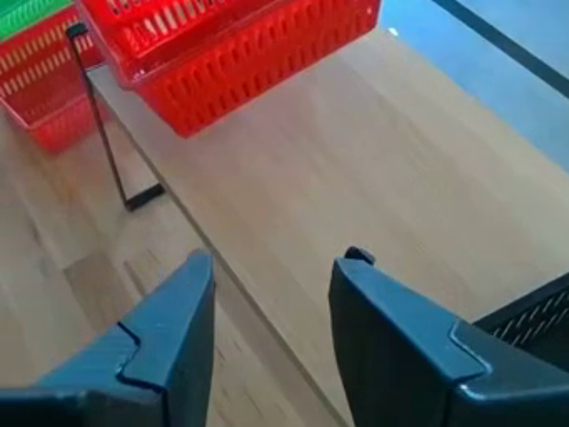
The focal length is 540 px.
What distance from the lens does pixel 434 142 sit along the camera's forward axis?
1.110 ft

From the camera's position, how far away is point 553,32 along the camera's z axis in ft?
6.843

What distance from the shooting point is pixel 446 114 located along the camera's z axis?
35.3 centimetres

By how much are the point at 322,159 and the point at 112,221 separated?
219 mm

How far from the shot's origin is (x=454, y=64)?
1943 mm

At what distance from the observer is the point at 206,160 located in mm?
314

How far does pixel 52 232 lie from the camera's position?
443mm

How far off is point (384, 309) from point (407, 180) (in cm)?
24.8

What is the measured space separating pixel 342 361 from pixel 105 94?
0.286m

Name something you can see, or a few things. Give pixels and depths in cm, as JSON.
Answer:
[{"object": "shelf board", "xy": [397, 182], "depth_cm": 32.0}]

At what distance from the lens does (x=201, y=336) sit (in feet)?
0.258

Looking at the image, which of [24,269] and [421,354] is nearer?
[421,354]

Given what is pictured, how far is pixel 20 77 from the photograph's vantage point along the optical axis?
50.7cm

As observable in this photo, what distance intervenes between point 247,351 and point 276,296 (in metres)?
0.151

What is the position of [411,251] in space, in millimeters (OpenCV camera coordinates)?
(66, 19, 297)

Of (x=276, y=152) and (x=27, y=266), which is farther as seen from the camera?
(x=27, y=266)

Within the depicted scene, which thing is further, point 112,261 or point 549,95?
point 549,95

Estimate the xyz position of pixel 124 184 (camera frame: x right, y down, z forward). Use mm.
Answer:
(-148, -27, 485)
